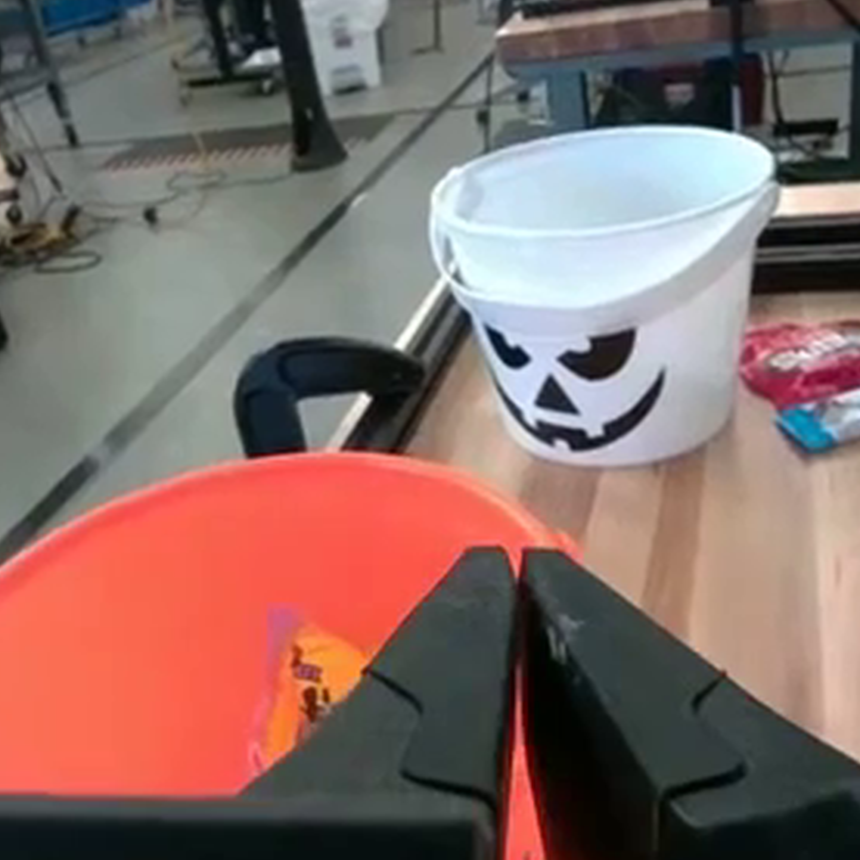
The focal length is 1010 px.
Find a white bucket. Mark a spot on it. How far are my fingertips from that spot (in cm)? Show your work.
Where the fingertips would meet: at (522, 600), depth ≈ 11.0 cm
White bucket: at (625, 231), depth ≈ 37.8 cm
Forward = object depth − fingertip depth = 37.8 − 11.0 = 26.8 cm
Right of the fingertips ≈ 6.4 cm
Down from the fingertips ≈ -9.2 cm
Total distance = √(forward² + right² + down²) = √(26.8² + 6.4² + (-9.2)²) = 29.0 cm
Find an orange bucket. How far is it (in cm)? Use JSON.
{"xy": [45, 700], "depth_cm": 24.4}
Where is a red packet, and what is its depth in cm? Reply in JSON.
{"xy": [805, 358], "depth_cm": 48.4}
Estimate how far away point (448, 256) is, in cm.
43.2
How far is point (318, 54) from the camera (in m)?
5.047
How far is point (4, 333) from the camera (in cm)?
313.1
